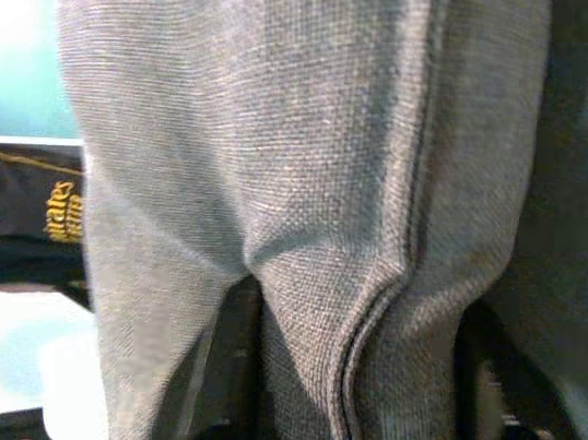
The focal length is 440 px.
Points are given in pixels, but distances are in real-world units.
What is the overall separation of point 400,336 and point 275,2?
5.1 cm

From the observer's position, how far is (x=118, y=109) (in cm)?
9.3

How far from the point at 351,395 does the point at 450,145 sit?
0.040 m

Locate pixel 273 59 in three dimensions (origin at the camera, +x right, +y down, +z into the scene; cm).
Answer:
(-0.3, -2.2, 6.2)

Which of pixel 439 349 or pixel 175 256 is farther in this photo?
pixel 175 256

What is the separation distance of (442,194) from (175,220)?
0.065 meters

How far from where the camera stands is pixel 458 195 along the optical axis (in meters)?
0.061

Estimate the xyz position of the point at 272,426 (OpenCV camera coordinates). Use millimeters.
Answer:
(-4, 35, 74)

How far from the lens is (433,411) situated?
0.233 ft

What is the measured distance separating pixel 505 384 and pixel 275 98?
0.054 m

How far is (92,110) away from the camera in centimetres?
9.7

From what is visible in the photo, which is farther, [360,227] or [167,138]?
[167,138]

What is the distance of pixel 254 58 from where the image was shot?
0.209 ft

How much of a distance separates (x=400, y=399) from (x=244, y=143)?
47 millimetres

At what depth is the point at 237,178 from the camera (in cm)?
7.6

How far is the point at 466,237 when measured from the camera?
0.064 metres

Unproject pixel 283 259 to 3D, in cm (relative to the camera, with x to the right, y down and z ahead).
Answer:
(-0.2, 0.6, 7.2)

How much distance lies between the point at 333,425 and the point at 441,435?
0.73 inches

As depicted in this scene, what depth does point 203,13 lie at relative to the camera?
2.80 inches

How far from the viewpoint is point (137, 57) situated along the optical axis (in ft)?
0.278
